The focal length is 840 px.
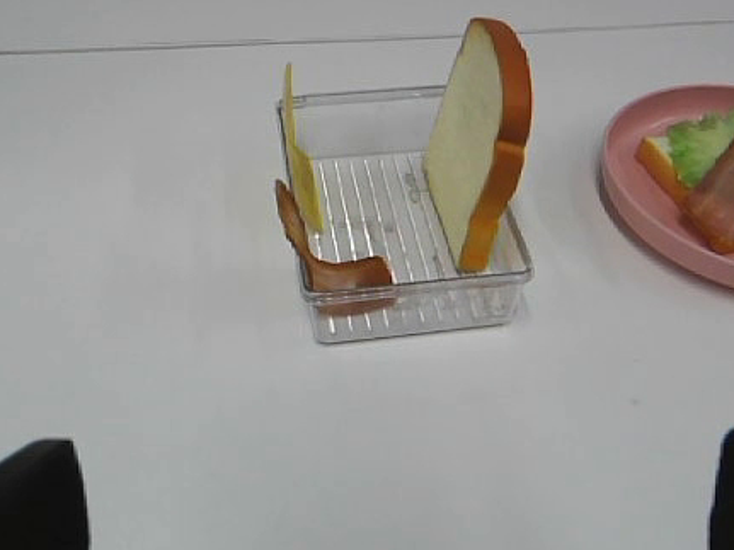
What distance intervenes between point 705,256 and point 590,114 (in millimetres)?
190

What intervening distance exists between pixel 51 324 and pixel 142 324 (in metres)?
0.051

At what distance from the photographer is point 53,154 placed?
0.609 metres

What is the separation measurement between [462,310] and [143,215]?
227mm

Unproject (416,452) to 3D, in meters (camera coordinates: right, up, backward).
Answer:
(0.026, -0.094, -0.448)

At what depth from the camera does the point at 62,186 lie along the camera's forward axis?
587 mm

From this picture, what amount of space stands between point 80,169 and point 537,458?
372mm

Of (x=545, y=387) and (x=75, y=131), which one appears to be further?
(x=75, y=131)

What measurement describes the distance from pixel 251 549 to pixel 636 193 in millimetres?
357

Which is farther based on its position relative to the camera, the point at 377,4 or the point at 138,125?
the point at 377,4

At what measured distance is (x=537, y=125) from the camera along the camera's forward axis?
0.653 m

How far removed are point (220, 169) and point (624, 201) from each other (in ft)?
0.925

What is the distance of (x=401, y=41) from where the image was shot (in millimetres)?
731

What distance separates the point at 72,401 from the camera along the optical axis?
1.525ft

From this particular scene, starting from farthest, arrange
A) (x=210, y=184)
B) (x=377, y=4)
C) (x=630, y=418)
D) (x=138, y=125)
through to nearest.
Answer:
(x=377, y=4) → (x=138, y=125) → (x=210, y=184) → (x=630, y=418)

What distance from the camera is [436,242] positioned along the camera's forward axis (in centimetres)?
55.7

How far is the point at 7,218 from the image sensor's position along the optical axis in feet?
1.845

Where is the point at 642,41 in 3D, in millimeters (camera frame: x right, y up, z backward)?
(245, 207, -741)

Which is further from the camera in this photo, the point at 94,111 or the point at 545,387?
the point at 94,111

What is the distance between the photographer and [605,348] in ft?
1.637

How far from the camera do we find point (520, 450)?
45.0 centimetres

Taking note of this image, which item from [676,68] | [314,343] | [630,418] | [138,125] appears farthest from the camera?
[676,68]

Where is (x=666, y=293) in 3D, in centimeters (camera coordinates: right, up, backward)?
(19.2, -1.2, -53.2)
